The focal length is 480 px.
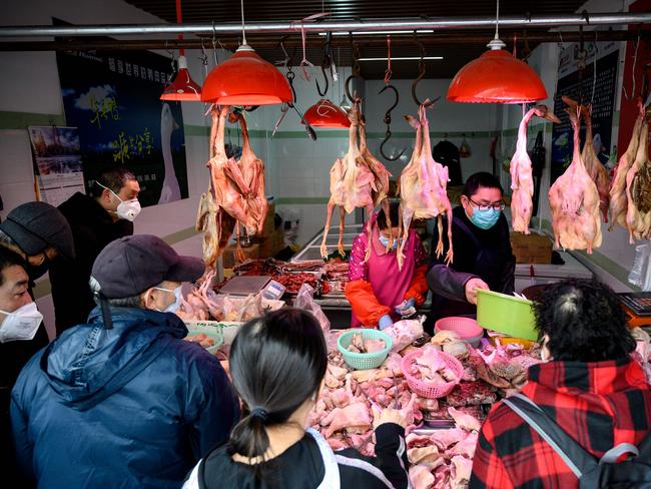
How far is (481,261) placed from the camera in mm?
3611

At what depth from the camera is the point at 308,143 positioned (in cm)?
1028

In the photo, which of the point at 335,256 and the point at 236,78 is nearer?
the point at 236,78

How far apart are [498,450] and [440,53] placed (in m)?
8.36

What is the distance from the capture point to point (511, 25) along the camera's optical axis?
8.33 ft

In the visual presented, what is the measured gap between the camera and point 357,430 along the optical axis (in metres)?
2.22

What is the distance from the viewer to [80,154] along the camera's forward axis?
4.43 metres

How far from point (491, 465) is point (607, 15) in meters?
2.31

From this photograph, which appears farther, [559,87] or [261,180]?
[559,87]

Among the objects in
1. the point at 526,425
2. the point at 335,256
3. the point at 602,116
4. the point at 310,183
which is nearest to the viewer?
the point at 526,425

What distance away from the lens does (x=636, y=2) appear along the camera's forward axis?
13.7 ft

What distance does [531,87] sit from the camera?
81.4 inches

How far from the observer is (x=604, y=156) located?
480 centimetres

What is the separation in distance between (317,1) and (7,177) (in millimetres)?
3732

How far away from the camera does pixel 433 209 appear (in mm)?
2859

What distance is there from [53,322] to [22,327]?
1949mm

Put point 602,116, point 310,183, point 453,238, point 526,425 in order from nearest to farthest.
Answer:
point 526,425
point 453,238
point 602,116
point 310,183

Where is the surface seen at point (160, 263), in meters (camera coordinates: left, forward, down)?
(0.66, 1.92, 0.07)

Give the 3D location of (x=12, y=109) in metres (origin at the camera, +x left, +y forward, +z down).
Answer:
(2.46, 3.77, -1.06)

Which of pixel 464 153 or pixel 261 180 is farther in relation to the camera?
pixel 464 153

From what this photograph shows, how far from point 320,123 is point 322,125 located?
3.8 inches

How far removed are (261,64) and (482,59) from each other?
3.31ft

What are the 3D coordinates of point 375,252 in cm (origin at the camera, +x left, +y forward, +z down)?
(-42, 405, 6)
